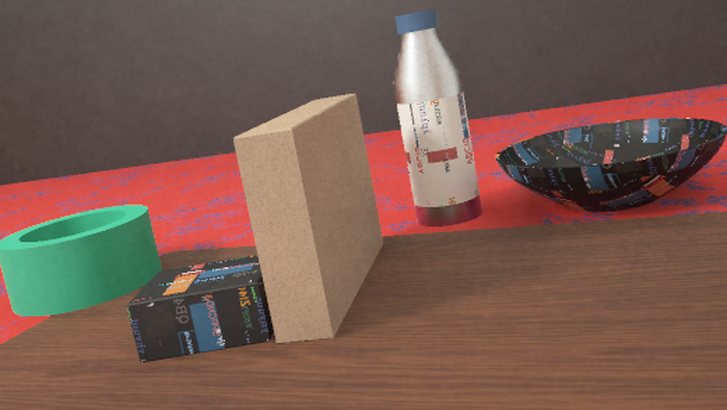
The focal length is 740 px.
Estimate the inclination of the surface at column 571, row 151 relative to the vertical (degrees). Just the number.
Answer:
44
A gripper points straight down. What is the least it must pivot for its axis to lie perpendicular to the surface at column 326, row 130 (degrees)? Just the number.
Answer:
90
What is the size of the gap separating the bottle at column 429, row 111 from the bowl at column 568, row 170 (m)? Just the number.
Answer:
0.017
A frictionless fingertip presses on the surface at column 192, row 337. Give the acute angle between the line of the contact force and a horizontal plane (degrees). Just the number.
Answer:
0
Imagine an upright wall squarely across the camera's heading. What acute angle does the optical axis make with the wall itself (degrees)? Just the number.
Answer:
77
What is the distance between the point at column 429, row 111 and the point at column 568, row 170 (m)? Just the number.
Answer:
0.112
